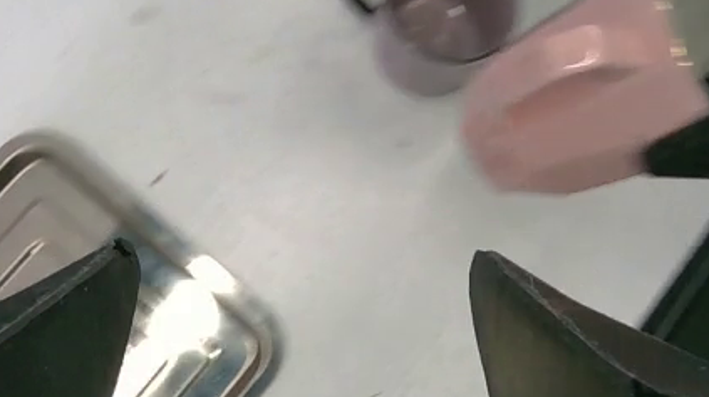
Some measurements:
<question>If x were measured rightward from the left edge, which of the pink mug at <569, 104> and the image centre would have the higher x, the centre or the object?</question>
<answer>The object</answer>
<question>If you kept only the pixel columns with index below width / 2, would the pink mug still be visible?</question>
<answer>No</answer>
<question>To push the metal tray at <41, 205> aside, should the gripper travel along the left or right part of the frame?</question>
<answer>Left</answer>
